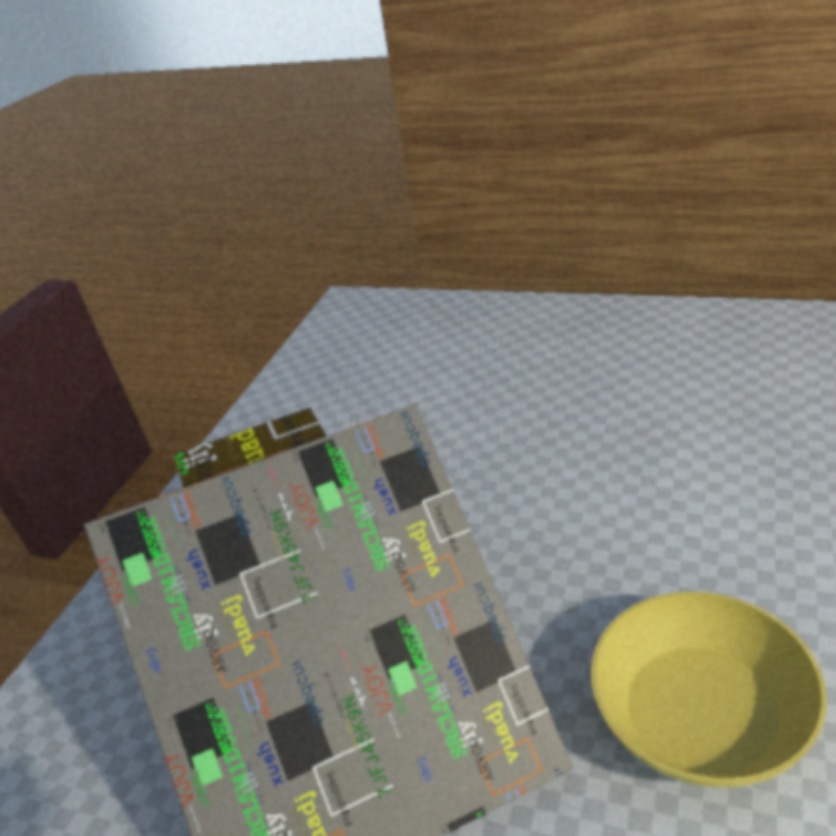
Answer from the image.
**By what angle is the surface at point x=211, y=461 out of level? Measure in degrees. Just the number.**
0

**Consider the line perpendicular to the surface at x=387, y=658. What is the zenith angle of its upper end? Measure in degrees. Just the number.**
40

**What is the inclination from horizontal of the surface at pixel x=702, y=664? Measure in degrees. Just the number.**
0

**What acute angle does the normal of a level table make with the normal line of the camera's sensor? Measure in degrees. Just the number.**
54

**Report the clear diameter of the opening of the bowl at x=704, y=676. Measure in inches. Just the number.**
3

